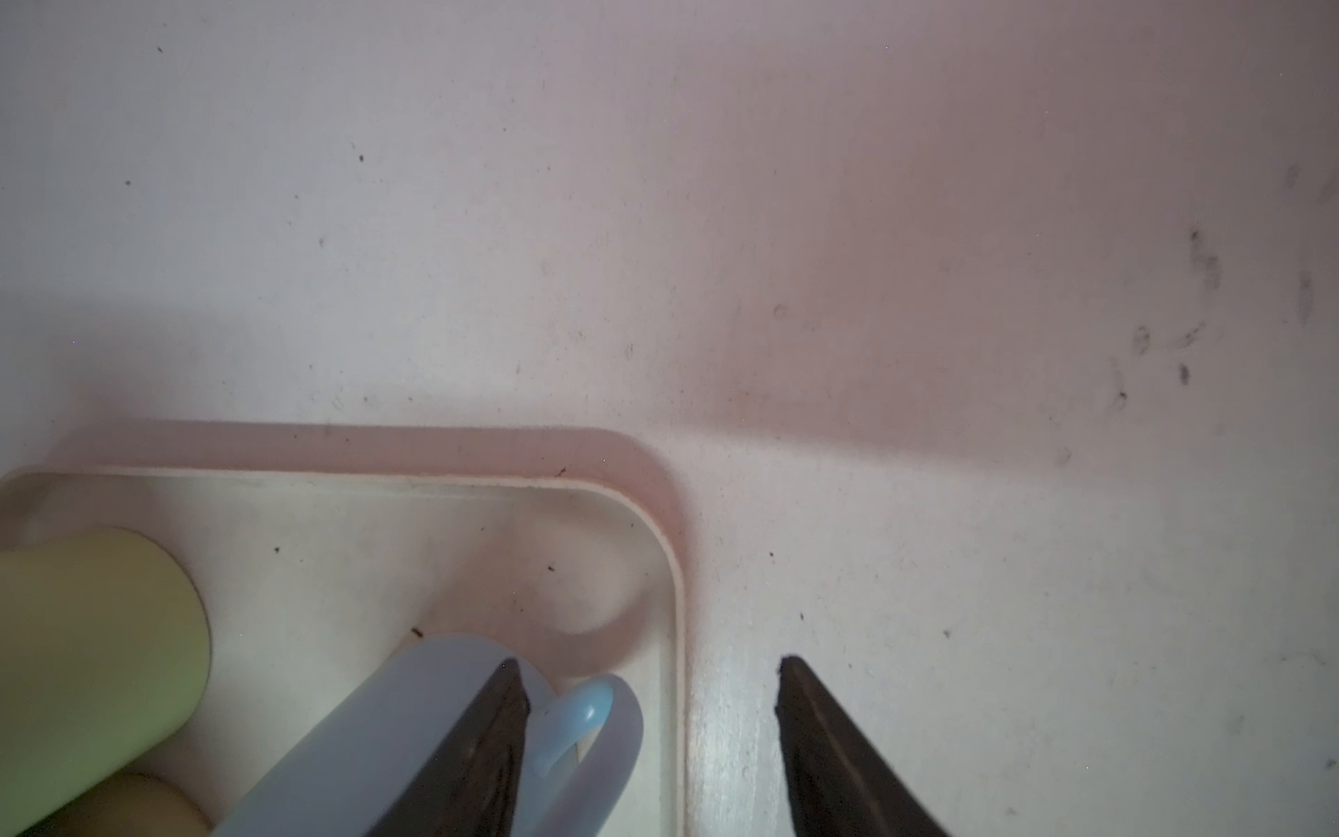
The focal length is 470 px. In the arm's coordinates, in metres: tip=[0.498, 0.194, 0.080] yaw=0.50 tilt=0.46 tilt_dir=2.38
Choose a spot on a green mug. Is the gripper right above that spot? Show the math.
Green mug: pixel (104, 629)
Spot straight below the gripper: (664, 576)
Gap right in the image ≈ -0.176 m
Gap up in the image ≈ -0.015 m
Image right, in the arm's axes = (cos(yaw), sin(yaw)) = (cos(0.50), sin(0.50)) = (0.878, 0.479)
Image up, in the arm's axes = (-sin(yaw), cos(yaw)) = (-0.479, 0.878)
Move = gap right · image right + gap up · image up = -0.176 · (0.878, 0.479) + (-0.015) · (-0.479, 0.878) = (-0.147, -0.097) m
Goal = tip + move = (0.498, 0.194) + (-0.147, -0.097) = (0.351, 0.097) m
Distance to move = √((-0.147)² + (-0.097)²) = 0.176 m
Lined up (within 0.02 m)? 0.176 ≥ 0.02, so no
